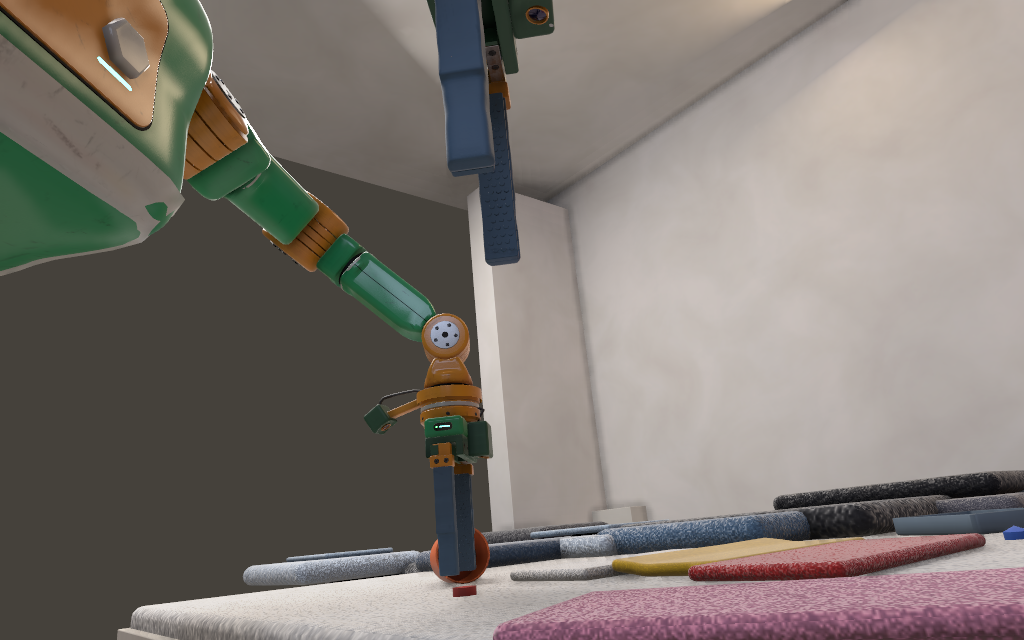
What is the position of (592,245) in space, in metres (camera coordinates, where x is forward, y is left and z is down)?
(3.280, -0.407, -0.376)

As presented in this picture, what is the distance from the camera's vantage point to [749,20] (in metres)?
2.43

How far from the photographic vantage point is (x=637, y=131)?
305.1 centimetres

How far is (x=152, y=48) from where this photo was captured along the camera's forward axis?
15.25 inches

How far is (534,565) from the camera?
1.16 meters

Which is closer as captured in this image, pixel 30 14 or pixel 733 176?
pixel 30 14

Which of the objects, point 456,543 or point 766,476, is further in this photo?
point 766,476

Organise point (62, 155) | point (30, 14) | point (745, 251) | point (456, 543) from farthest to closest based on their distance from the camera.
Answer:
point (745, 251) → point (456, 543) → point (62, 155) → point (30, 14)

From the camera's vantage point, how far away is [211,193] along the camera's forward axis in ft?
1.86

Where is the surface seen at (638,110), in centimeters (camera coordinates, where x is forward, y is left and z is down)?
(289.8, -56.4, -93.5)

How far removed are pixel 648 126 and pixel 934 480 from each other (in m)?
2.11

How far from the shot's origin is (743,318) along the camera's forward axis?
255.1 centimetres

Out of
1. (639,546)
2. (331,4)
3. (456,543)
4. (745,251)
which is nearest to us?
(456,543)

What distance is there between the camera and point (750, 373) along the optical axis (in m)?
2.50

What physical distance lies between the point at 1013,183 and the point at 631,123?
1506 mm

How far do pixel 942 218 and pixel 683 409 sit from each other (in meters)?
1.16

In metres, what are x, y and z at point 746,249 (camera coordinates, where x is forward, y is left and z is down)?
(2.580, -0.932, -0.280)

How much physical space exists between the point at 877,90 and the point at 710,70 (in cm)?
66.3

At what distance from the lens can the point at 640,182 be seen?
10.095ft

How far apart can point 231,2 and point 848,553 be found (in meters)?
2.36

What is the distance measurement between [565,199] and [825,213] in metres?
1.45

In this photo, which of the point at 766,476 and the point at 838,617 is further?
the point at 766,476

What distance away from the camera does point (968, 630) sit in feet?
0.74
